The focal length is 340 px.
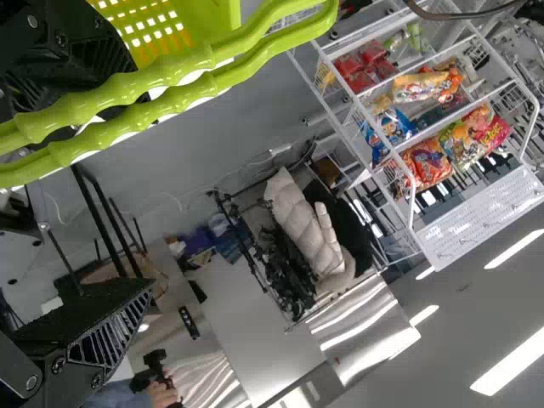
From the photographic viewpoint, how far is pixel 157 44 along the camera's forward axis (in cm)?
36.1

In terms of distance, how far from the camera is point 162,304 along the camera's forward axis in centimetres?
352.1

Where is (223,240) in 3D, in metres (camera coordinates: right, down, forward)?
(-0.587, 0.499, 4.147)

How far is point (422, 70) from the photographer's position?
152.8 cm

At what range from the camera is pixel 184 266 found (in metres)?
4.509

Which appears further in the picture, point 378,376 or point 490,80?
point 378,376

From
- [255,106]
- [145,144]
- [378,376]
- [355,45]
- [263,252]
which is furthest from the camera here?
[378,376]

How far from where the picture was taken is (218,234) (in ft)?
13.328

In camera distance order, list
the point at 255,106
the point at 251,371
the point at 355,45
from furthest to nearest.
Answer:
the point at 251,371
the point at 255,106
the point at 355,45

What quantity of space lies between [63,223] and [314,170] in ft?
8.624

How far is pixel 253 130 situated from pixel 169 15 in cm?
239.8

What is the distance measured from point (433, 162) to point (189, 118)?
146.9 centimetres

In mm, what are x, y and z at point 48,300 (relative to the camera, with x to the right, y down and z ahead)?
(-2193, 984, 3258)

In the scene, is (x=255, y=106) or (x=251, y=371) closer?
(x=255, y=106)

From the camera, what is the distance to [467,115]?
160.1cm

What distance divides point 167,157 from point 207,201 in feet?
3.846

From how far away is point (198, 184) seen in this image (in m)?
3.035

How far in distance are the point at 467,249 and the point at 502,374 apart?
6.466 feet

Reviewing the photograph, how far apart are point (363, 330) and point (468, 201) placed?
251.7 cm

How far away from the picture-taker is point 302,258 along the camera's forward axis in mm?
3409

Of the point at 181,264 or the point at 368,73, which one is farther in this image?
the point at 181,264

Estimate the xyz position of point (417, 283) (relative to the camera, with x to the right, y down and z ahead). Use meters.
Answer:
(3.122, 1.766, 7.084)

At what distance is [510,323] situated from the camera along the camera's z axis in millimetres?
3498
